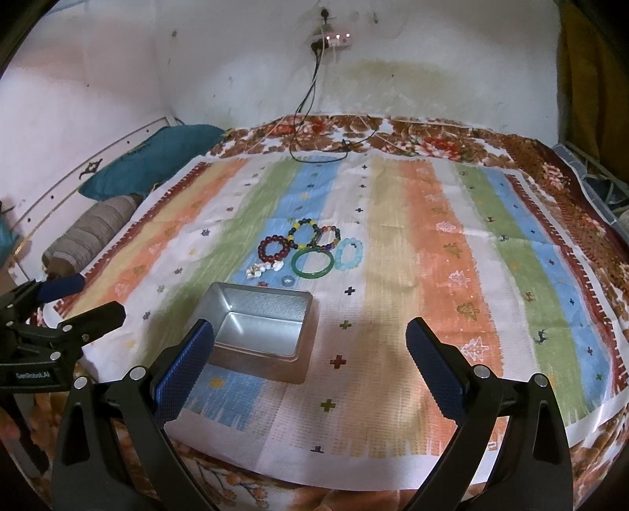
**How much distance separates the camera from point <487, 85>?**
0.639 metres

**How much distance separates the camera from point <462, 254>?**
0.389 metres

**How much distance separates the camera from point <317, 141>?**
0.885 metres

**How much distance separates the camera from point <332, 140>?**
0.871 metres

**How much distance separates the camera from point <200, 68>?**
0.872 metres

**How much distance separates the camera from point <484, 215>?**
0.478 metres

